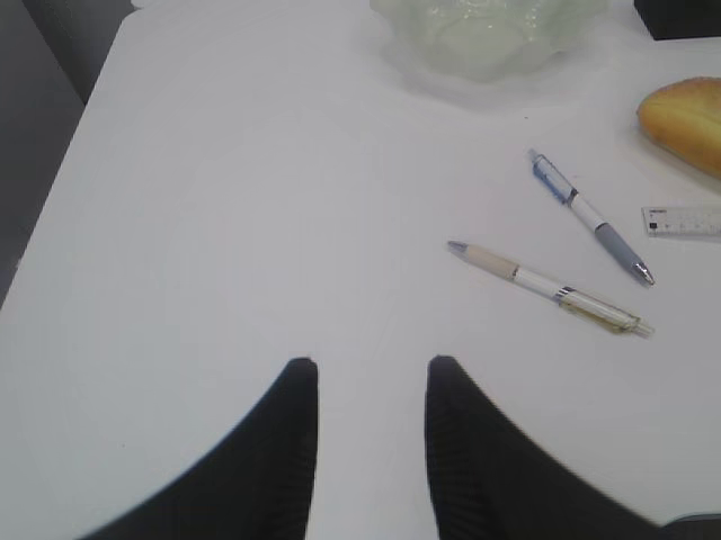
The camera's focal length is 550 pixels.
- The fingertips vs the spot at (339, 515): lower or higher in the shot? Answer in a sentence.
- In the shot, the fingertips appear higher than the spot at (339, 515).
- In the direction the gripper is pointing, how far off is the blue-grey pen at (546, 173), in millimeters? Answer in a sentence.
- For the fingertips to be even with the blue-grey pen at (546, 173), the arm must advance 348 millimeters.
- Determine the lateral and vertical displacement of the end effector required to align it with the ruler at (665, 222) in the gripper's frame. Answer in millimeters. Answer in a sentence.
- In the end effector's frame, pointing the fingers straight at the ruler at (665, 222) calls for a shift of 229 millimeters to the right and 60 millimeters down.
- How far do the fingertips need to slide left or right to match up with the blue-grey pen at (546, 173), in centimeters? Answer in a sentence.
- Lining my fingers up with the blue-grey pen at (546, 173) takes a sideways move of 14.8 centimeters to the right.
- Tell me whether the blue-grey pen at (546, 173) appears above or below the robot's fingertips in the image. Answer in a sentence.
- In the image, the blue-grey pen at (546, 173) is above the robot's fingertips.
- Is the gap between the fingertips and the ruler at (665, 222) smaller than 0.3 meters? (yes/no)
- no
